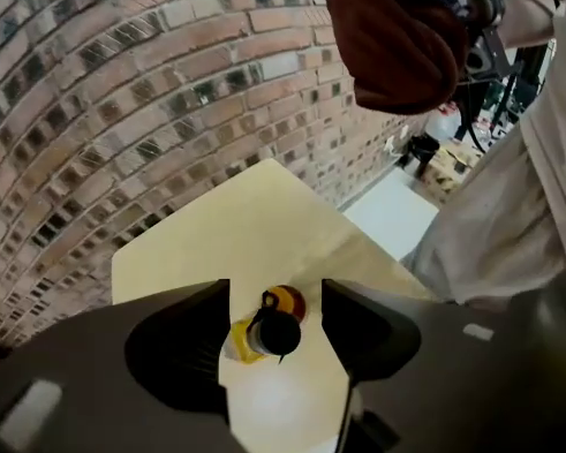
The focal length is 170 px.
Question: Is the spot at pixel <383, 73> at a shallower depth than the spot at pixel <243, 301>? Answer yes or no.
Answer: yes

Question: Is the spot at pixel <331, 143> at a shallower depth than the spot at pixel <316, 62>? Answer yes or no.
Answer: no

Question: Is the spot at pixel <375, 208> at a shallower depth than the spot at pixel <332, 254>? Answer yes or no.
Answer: no

